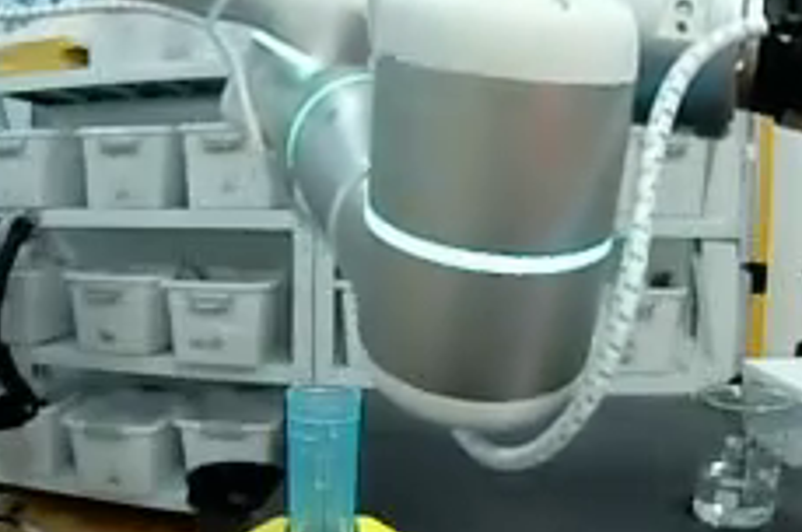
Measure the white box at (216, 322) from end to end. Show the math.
Physical span: about 30.0 cm
Endpoints: (168, 325), (276, 319)
Span in pixels = sqrt((276 - 168)^2 + (325 - 319)^2) = 108 px
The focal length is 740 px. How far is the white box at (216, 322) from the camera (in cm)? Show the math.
Distance from the camera = focal length * physical span / span in pixels = 740 * 30.0 / 108 = 205.6 cm
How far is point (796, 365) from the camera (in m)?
0.564
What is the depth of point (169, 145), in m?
2.039
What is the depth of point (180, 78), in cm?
204.2
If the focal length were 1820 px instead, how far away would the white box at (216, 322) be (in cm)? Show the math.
Distance from the camera = focal length * physical span / span in pixels = 1820 * 30.0 / 108 = 505.6 cm
